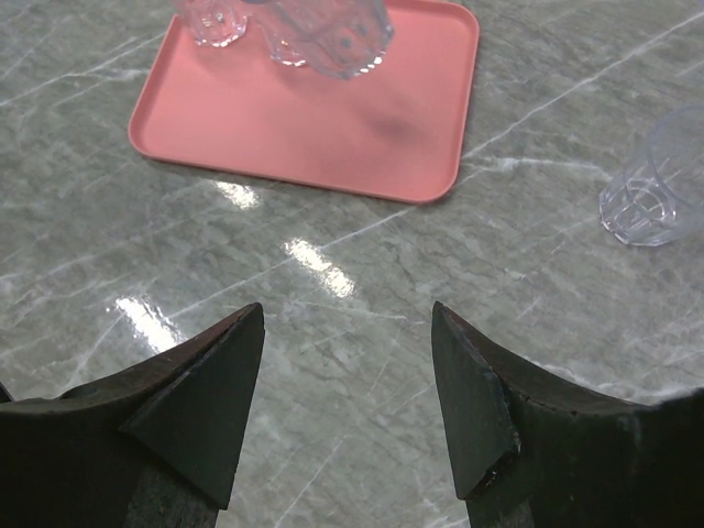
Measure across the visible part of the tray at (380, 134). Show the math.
True size ~ 31.0 cm
Opposite edges: (156, 57), (466, 109)
Size in pixels = sqrt((466 - 156)**2 + (109 - 57)**2) = 314 px
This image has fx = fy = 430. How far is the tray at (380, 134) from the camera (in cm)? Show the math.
Distance from the camera = focal length * true size / size in pixels = 430 * 31.0 / 314 = 42.5 cm
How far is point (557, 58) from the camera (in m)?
0.419
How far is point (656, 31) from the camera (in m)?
0.424
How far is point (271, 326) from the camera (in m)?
0.355
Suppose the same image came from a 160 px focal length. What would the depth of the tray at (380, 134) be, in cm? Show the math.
Distance from the camera = focal length * true size / size in pixels = 160 * 31.0 / 314 = 15.8 cm
